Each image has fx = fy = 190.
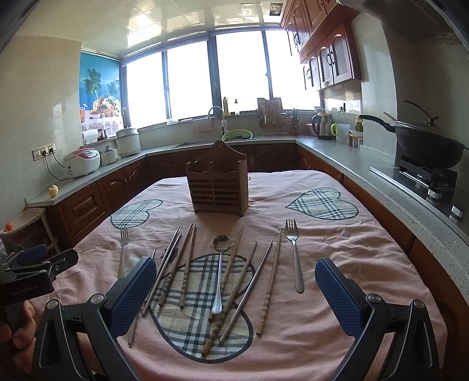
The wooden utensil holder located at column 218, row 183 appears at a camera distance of 44.5 cm.
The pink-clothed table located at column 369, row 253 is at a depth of 25.8 cm.
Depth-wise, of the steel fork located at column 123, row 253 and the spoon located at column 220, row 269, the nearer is the spoon.
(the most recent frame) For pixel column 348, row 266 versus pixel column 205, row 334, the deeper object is pixel column 348, row 266.
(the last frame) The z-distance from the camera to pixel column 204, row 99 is 245.3 cm.
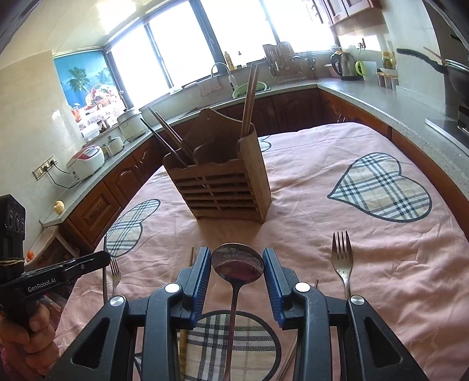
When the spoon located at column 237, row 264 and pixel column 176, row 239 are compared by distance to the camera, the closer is the spoon located at column 237, row 264.
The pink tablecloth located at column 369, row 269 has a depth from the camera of 16.2 cm.
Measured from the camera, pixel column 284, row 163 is 40.3 cm away.
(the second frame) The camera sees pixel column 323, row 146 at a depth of 41.4 cm.
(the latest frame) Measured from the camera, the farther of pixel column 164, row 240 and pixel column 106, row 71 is pixel column 106, row 71.
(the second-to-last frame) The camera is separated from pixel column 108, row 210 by 116.6 cm.
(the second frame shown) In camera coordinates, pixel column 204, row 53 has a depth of 193.4 cm.
